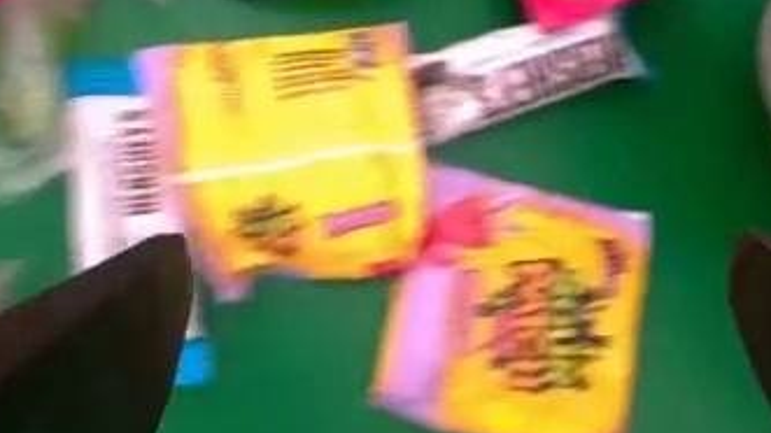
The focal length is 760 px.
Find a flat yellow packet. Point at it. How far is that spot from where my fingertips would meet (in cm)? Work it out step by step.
Where the fingertips would meet: pixel (456, 281), depth ≈ 10.9 cm
Flat yellow packet: pixel (285, 154), depth ≈ 21.6 cm
Forward = object depth - fingertip depth = 21.6 - 10.9 = 10.7 cm
Right of the fingertips ≈ -3.8 cm
Down from the fingertips ≈ -1.8 cm
Straight-line distance = √(forward² + right² + down²) = √(10.7² + (-3.8)² + (-1.8)²) = 11.5 cm
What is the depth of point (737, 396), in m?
0.241
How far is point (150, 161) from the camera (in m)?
0.213
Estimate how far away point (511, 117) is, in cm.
24.5
